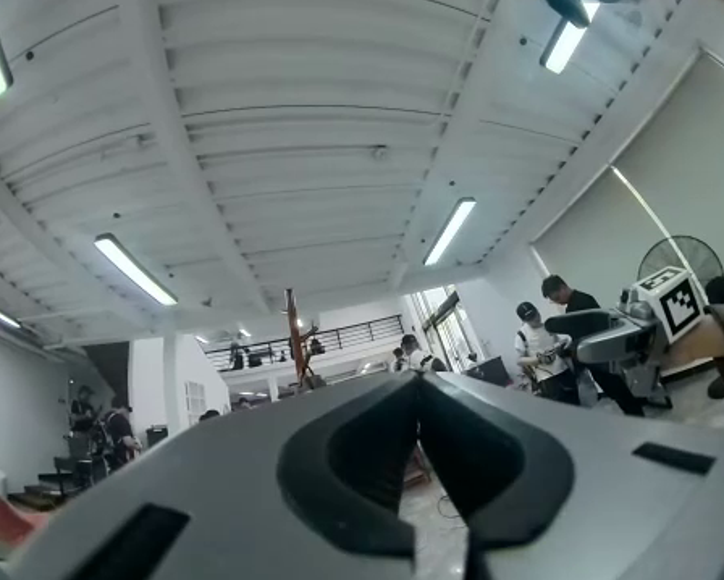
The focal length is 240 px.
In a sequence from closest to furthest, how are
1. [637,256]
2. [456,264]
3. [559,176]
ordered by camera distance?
[637,256], [559,176], [456,264]

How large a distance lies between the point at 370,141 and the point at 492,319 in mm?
4122

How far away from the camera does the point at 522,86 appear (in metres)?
1.243

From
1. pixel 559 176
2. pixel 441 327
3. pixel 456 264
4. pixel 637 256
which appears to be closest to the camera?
pixel 637 256

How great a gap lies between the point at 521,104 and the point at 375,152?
4.400ft

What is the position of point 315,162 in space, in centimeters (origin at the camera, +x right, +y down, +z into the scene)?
(-37.8, -95.3, 171.2)

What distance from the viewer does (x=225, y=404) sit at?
230.20 inches

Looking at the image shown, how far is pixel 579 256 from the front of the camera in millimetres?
2488

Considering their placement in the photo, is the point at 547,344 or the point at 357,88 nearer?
the point at 357,88

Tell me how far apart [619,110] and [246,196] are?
12.679 ft

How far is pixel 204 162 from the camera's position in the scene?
58.68 inches

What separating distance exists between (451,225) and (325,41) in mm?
1910

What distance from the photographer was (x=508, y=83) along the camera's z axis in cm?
122.4

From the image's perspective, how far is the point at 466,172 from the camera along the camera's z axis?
208.5 centimetres

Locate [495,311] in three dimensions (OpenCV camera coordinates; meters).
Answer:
(2.529, 0.464, 4.250)

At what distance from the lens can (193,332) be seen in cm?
345.0

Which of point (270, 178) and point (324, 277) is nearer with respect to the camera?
point (270, 178)

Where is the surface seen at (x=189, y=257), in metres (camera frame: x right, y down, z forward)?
(-1.811, -0.286, 2.372)

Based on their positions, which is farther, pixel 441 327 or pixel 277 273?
pixel 441 327

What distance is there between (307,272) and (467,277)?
281.2 centimetres

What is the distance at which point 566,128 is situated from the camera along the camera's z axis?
1635 mm

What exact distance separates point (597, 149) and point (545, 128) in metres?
0.909

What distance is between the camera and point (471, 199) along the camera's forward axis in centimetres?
197.5
